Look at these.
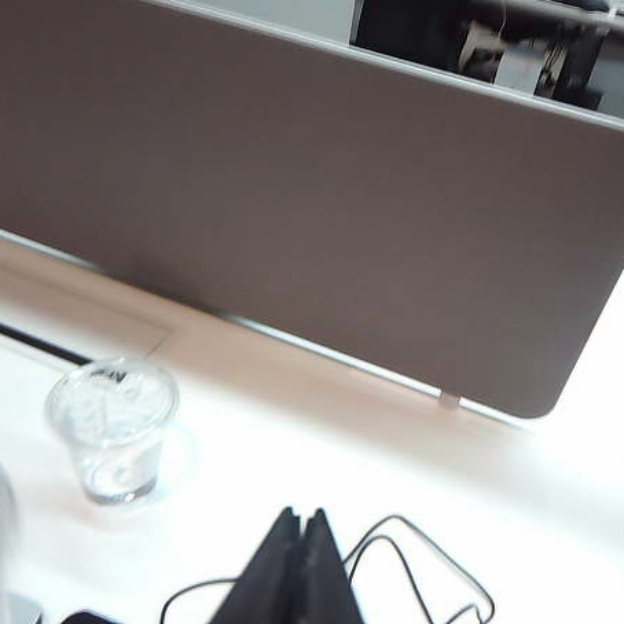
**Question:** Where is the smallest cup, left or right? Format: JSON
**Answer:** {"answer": "left"}

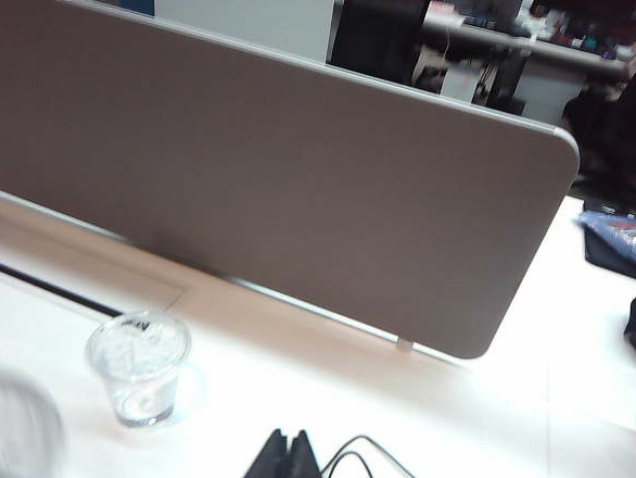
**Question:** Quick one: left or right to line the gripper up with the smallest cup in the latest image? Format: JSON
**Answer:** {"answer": "left"}

